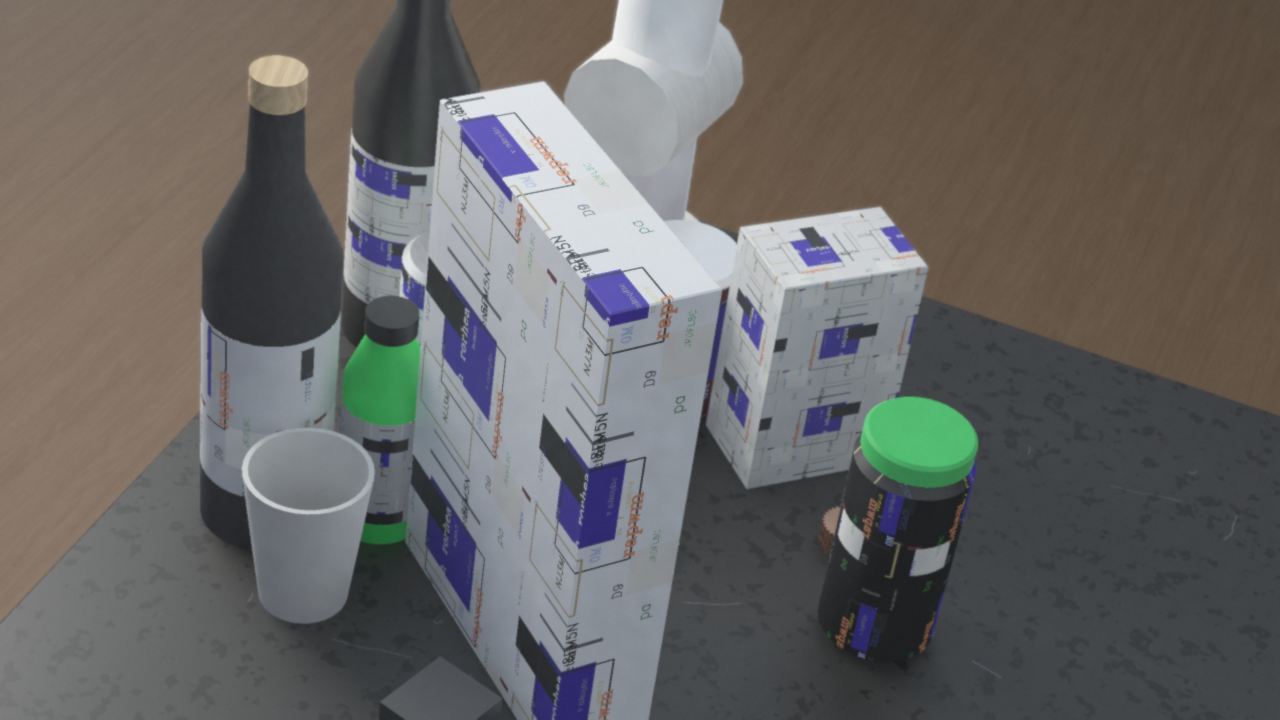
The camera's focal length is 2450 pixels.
Question: The jar @ 898,528 is less than 3m from camera, true?
Answer: Yes

Question: How long would a straight line from the cup @ 306,541 to the point at 314,93 be in m?
Answer: A string stretched from the cup @ 306,541 to the point at 314,93 would measure 1.7m.

Question: From this vantage point, how far off is the cup @ 306,541 in m?
Answer: The cup @ 306,541 lies at roughly 1.3m from the camera.

Question: Is the point at 242,648 nearer than 0.74m to the camera or not?
Answer: No

